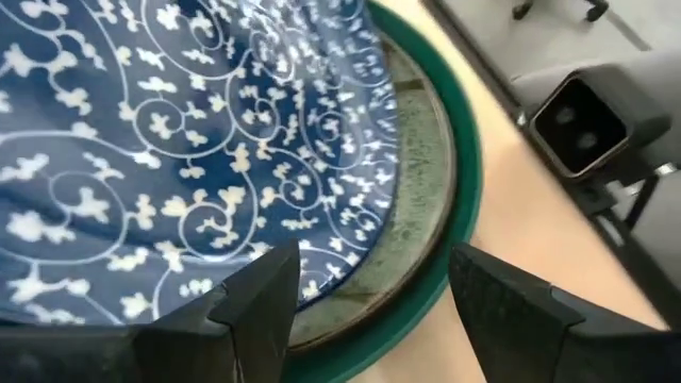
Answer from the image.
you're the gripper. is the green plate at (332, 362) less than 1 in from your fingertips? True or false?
False.
